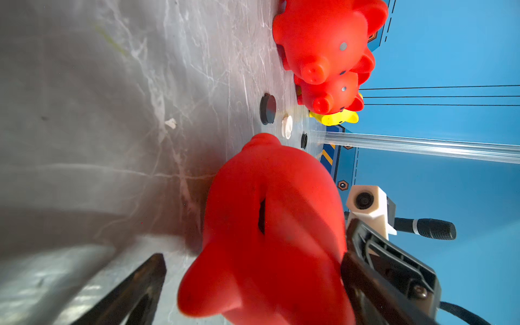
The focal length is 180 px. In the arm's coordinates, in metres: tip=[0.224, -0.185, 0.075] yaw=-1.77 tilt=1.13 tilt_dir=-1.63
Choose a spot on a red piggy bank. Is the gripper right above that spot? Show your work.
Red piggy bank: at (262, 275)
Going straight down, the gripper lands at: (171, 227)
Gap right in the image ≈ -0.005 m (as if seen from straight overhead; perspective puts the point's pixel right of the landing spot)
Gap up in the image ≈ 0.002 m
Image right, in the arm's axes = (cos(yaw), sin(yaw)) = (cos(-1.77), sin(-1.77)) = (-0.198, -0.980)
Image up, in the arm's axes = (-sin(yaw), cos(yaw)) = (0.980, -0.198)
Move = gap right × image right + gap up × image up = -0.005 × (-0.198, -0.980) + 0.002 × (0.980, -0.198) = (0.003, 0.005) m
Target = tip + move = (0.224, -0.185) + (0.003, 0.005) = (0.227, -0.180) m
Length of the move = √(0.003² + 0.005²) = 0.006 m
Lined up (within 0.02 m)? 0.006 < 0.02, so yes
